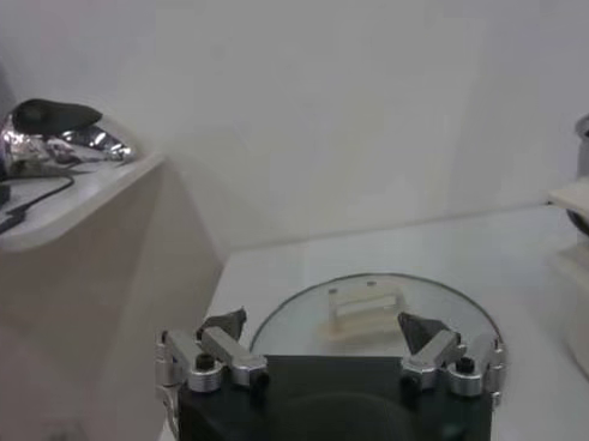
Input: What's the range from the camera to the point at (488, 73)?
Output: about 60.8 cm
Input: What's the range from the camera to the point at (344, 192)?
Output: about 69.3 cm
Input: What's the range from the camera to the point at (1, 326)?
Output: about 83.3 cm
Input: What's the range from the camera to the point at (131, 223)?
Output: about 73.1 cm
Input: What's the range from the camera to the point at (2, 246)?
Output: about 36.4 cm
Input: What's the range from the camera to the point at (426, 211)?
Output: about 70.1 cm
